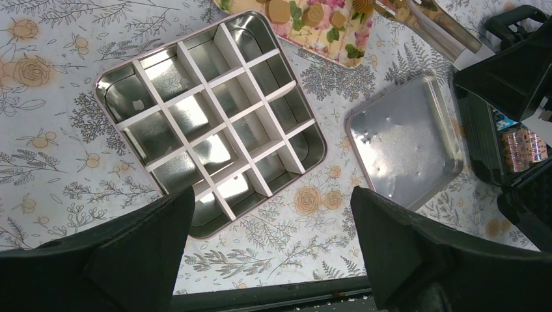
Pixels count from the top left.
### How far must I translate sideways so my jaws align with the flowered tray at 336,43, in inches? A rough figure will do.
Right: 3 in.

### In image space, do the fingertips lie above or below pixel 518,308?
Above.

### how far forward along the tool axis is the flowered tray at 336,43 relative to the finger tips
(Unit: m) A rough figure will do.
About 0.28 m.

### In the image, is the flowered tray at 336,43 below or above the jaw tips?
Above.

